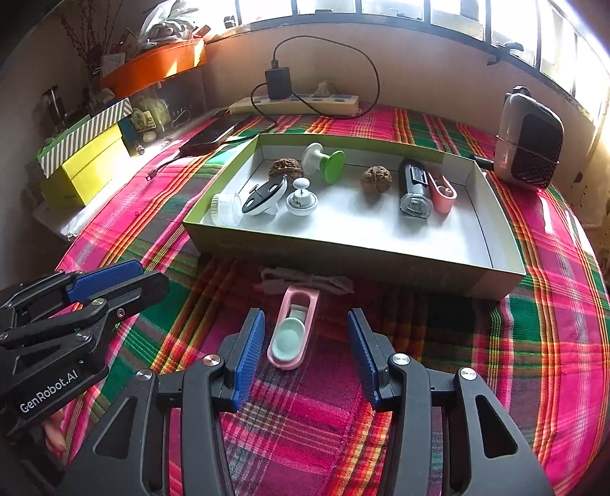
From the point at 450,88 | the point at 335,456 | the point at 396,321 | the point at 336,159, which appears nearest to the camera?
the point at 335,456

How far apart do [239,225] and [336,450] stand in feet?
0.58

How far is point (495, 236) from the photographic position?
5.72 inches

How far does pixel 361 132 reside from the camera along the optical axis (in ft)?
0.99

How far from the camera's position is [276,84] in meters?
0.36

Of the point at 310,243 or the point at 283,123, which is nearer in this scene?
the point at 310,243

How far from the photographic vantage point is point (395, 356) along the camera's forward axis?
7.6cm

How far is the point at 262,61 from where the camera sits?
0.40m

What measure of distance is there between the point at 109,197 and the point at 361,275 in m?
0.39

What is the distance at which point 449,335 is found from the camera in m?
0.12

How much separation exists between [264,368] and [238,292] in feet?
0.18

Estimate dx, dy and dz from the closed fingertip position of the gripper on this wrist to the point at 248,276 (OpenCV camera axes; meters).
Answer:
(-0.040, -0.022, 0.031)

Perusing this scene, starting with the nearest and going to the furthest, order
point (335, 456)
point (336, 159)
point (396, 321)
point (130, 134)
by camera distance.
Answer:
point (335, 456) → point (396, 321) → point (336, 159) → point (130, 134)

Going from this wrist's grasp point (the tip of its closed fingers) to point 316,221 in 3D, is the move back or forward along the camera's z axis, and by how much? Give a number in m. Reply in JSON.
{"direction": "forward", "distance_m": 0.058}

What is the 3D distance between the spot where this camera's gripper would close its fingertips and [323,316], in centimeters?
1.4

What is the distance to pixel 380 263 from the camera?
0.13 meters

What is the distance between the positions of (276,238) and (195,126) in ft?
1.50

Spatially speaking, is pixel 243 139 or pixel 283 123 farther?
pixel 283 123

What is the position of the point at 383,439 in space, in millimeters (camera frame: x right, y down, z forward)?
(42, 95, 89)

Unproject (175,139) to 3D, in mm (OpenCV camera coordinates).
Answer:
(-259, -235, 382)

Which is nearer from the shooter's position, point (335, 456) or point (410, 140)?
point (335, 456)

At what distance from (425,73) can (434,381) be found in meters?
0.53

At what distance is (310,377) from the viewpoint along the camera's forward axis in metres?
0.12

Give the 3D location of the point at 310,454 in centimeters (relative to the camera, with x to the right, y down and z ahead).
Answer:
(0.3, 10.2, 8.8)

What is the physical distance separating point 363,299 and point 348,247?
0.04 m

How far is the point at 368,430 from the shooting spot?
94 mm

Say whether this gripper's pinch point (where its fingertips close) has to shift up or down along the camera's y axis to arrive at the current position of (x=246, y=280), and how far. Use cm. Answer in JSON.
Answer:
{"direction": "up", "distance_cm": 2.0}
